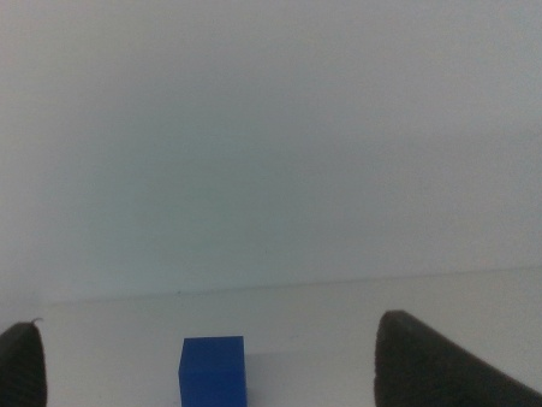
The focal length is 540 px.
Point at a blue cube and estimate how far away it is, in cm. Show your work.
Pixel: (213, 381)
Edges: (180, 384), (246, 380)
Apparent size = √((246 − 180)² + (384 − 380)²) = 66 px
Physical size ≈ 5.0 cm
Depth = focal length × physical size / apparent size = 540 × 5.0 / 66 = 40.9 cm
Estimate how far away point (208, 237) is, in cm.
64.0
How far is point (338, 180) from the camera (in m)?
0.619
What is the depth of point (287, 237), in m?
0.640
